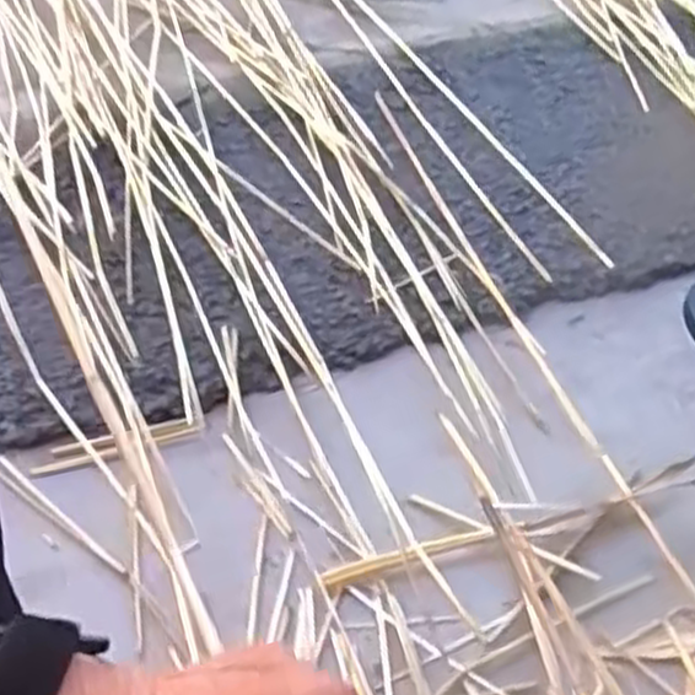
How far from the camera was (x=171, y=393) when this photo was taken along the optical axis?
2.682 ft

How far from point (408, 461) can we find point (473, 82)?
1.612ft

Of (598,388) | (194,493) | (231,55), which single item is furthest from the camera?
(231,55)

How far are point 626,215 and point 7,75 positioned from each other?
0.711 m

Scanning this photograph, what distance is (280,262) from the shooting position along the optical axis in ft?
3.038

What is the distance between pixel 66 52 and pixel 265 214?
0.335 metres

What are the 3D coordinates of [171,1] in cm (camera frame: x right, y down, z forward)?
(-21.5, -42.4, 118.7)

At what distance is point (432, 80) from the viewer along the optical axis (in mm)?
1101

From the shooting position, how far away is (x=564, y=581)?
71.6 cm

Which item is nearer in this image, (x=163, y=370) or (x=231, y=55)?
(x=163, y=370)

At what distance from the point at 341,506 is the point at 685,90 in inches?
26.58

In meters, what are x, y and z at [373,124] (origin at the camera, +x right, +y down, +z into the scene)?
(0.030, -0.246, 1.062)

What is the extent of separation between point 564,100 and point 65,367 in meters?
0.636

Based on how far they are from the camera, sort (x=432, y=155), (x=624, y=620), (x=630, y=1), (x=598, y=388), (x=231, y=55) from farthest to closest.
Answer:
1. (x=630, y=1)
2. (x=231, y=55)
3. (x=432, y=155)
4. (x=598, y=388)
5. (x=624, y=620)

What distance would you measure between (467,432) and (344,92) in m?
0.514

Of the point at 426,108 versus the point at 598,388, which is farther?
the point at 426,108

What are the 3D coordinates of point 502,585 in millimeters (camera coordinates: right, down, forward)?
(114, 173, 705)

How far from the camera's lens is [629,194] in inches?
40.29

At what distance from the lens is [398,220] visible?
946 millimetres

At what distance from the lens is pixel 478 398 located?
78.4 cm

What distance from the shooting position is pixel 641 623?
2.251 ft

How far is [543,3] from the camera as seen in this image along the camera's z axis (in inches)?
48.42

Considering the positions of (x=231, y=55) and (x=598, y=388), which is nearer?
(x=598, y=388)
